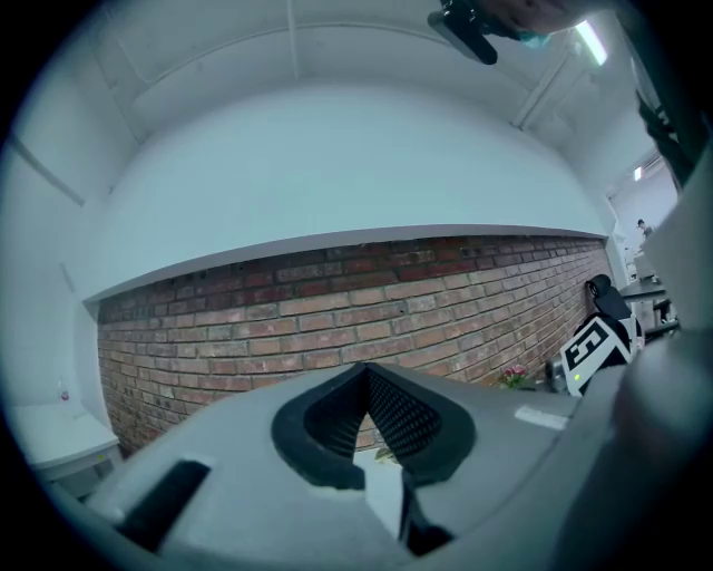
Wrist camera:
point (301, 203) or point (384, 156) farther away: point (384, 156)
sensor-to-point (396, 210) distance (centimetres): 48.8
point-to-point distance point (246, 182)–point (281, 271) (centimetres): 35.2
